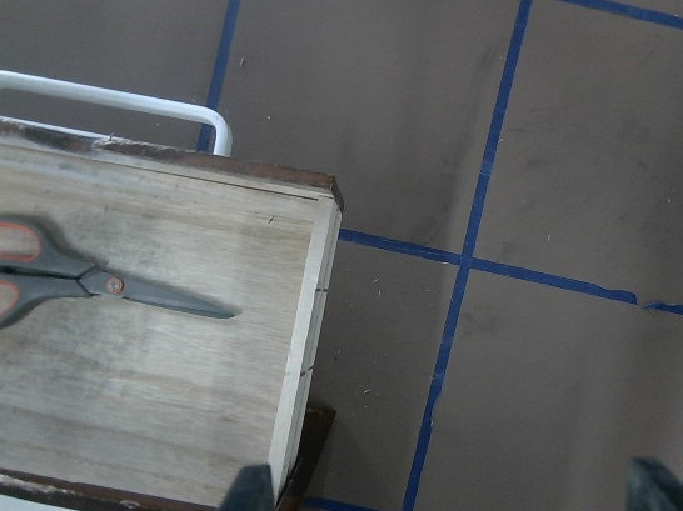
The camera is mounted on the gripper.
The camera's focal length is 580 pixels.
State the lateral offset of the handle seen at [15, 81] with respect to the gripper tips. Left 25.8 centimetres
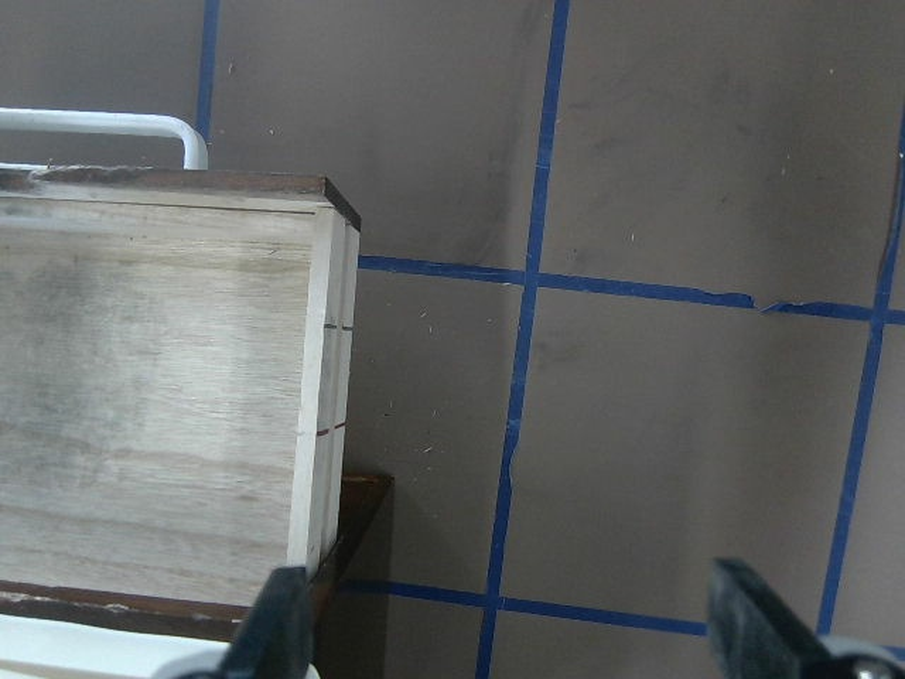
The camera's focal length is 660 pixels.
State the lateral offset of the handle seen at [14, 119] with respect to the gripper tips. Left 23.9 centimetres
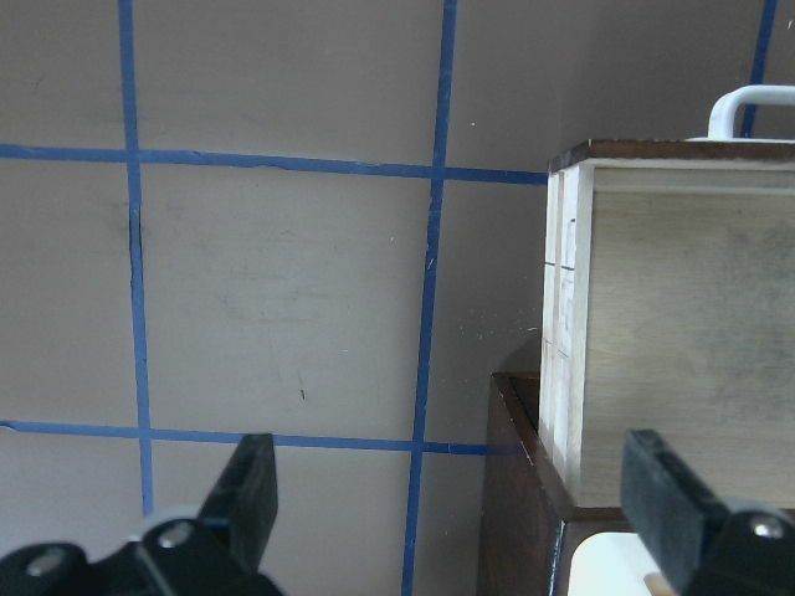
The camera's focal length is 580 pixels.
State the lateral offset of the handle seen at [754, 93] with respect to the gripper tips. Right 17.3 centimetres
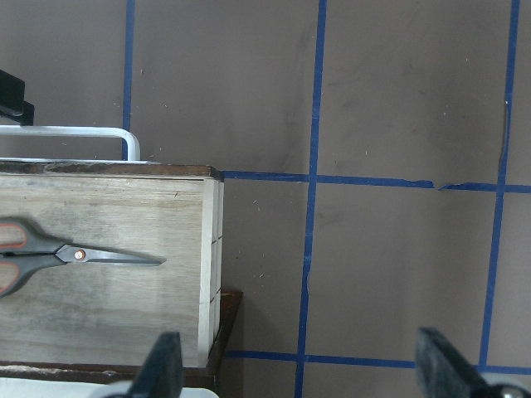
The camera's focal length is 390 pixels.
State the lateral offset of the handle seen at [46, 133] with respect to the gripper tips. Left 22.5 centimetres
